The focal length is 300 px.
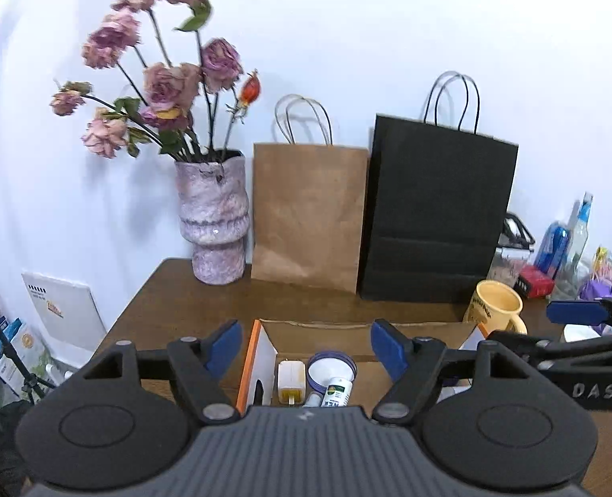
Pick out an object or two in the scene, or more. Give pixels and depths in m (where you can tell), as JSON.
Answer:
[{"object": "purple-rimmed round lid", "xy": [331, 368], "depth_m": 0.389}, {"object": "brown paper bag", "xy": [309, 213], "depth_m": 0.533}, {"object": "yellow mug", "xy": [496, 306]}, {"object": "small green-labelled bottle", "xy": [337, 390], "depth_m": 0.319}, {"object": "white plug", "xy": [292, 380], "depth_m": 0.331}, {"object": "open cardboard box", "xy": [341, 334], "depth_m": 0.396}]

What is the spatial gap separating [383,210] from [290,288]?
231 millimetres

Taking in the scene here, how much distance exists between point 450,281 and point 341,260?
0.712 ft

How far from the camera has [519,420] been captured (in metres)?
0.045

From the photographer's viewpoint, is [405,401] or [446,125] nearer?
[405,401]

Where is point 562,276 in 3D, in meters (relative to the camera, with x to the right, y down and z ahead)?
(0.618, 0.066, 0.517)

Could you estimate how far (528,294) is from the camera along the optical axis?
1.768 feet

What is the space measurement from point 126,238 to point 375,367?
2.130 ft

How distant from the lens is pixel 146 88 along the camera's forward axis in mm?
306

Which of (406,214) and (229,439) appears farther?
(406,214)

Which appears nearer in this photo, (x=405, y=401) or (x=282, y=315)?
(x=405, y=401)

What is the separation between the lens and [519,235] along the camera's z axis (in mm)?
509

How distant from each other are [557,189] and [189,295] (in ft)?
2.846

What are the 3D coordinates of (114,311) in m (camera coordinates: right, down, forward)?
(-0.607, 0.197, 0.788)

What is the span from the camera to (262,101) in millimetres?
506

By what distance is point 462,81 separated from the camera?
1.492 ft

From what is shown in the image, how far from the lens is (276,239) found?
56.8cm

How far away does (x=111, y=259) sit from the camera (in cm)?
69.7
